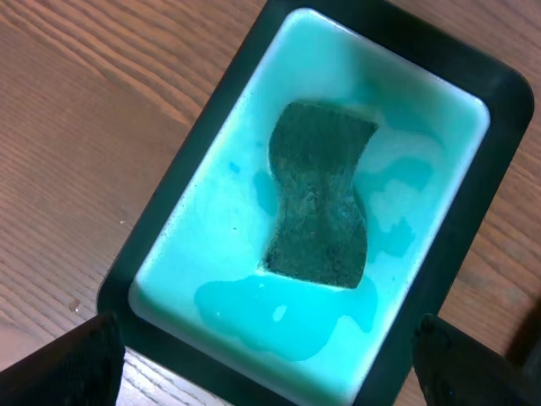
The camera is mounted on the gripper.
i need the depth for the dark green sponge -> It's 23.1 cm away.
